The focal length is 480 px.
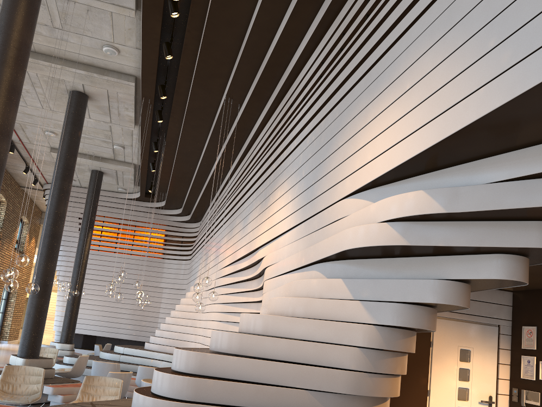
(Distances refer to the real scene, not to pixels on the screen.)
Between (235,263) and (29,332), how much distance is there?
13.2 feet

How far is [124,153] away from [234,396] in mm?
11224

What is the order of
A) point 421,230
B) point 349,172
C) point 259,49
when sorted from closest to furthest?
point 421,230 < point 349,172 < point 259,49

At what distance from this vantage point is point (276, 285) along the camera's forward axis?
18.6 ft

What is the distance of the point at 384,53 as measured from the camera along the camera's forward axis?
159 inches

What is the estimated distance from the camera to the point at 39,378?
22.1 ft

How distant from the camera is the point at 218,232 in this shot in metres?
11.2

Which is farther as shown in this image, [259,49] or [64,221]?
[64,221]

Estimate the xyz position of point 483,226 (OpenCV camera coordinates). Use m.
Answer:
(1.37, 0.15, 3.12)

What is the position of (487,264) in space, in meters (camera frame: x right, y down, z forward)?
(1.45, 0.41, 3.21)

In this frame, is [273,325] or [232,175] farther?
[232,175]

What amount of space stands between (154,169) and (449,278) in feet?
36.6

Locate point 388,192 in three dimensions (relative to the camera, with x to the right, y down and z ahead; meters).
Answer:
(0.90, -0.08, 3.71)

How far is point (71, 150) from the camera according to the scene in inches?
379

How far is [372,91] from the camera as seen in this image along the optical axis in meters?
4.08

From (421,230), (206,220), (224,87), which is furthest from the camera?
(206,220)

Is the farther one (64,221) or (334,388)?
(64,221)

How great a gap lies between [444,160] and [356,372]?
1655 mm

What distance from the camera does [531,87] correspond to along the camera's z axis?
90.4 inches

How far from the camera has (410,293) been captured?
3475 mm

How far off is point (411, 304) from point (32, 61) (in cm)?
837

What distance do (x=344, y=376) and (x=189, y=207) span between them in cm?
1337

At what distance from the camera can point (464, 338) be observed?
5630 millimetres
